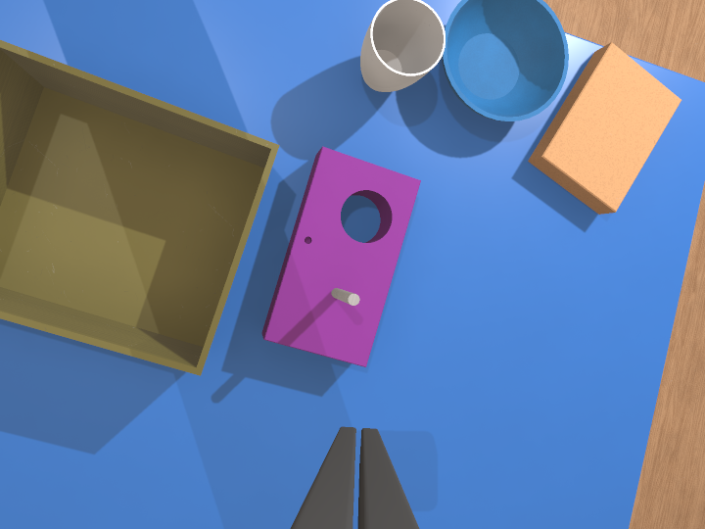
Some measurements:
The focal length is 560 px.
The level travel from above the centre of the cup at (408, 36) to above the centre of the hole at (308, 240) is 12.9 centimeters.
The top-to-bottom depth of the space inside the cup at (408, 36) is 6.0 centimeters.
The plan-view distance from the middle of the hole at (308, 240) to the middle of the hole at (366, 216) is 4.0 centimeters.
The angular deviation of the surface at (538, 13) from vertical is 20 deg.
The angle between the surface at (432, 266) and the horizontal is 0 deg.
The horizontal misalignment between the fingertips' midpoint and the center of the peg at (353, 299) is 4.0 centimeters.
